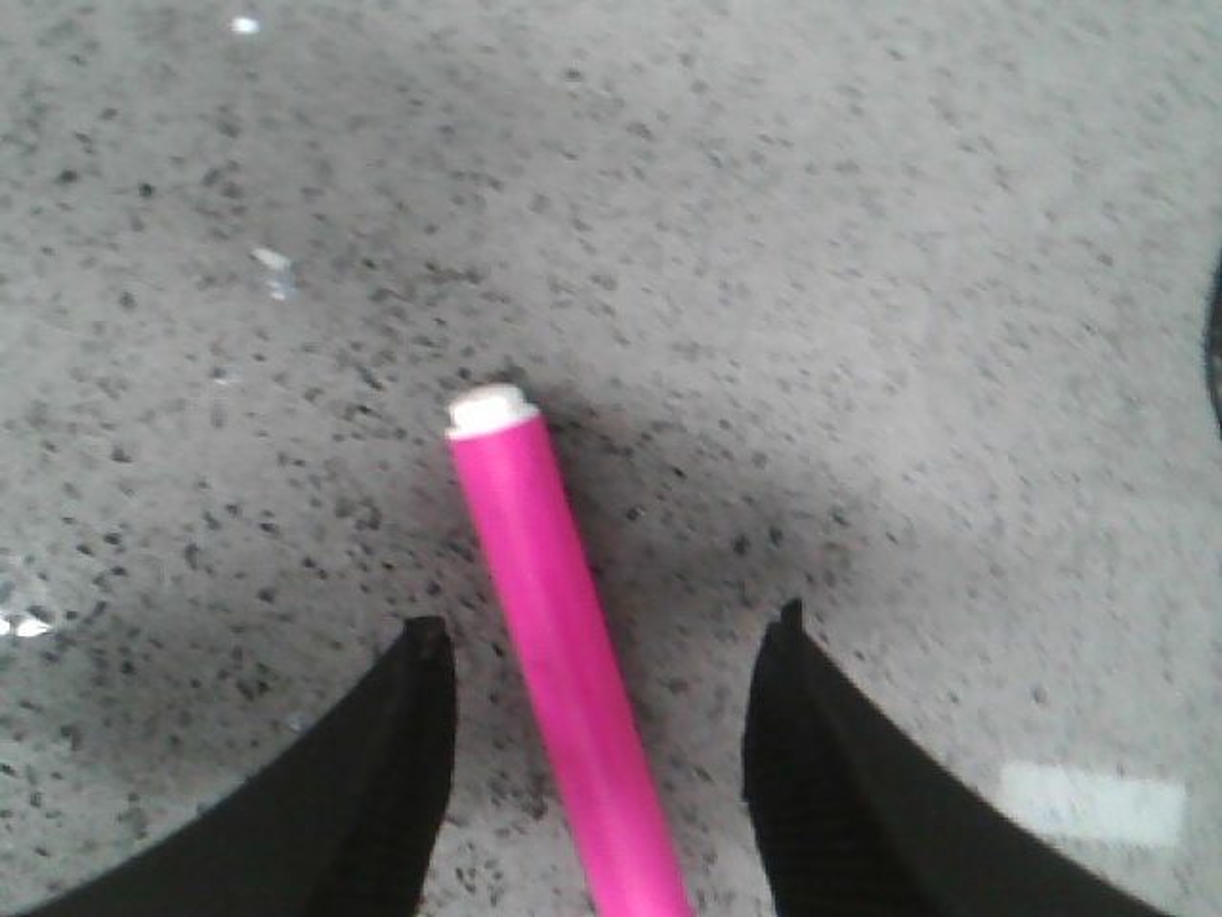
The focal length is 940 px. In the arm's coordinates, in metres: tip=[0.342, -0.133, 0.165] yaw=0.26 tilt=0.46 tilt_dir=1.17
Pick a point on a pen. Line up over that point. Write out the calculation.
Pen: at (552, 629)
Spot straight below the gripper: (533, 622)
Error right in the image ~ 0.003 m
Error up in the image ~ -0.001 m
Image right, in the arm's axes = (cos(yaw), sin(yaw)) = (cos(0.26), sin(0.26)) = (0.966, 0.257)
Image up, in the arm's axes = (-sin(yaw), cos(yaw)) = (-0.257, 0.966)
Move = error right * image right + error up * image up = 0.003 * (0.966, 0.257) + (-0.001) * (-0.257, 0.966) = (0.003, 0.000) m
New position = tip + move = (0.342, -0.133) + (0.003, 0.000) = (0.345, -0.133) m
Distance to move = sqrt(0.003**2 + 0.000**2) = 0.003 m
Lined up already (within 0.02 m)? 0.003 < 0.02, so yes
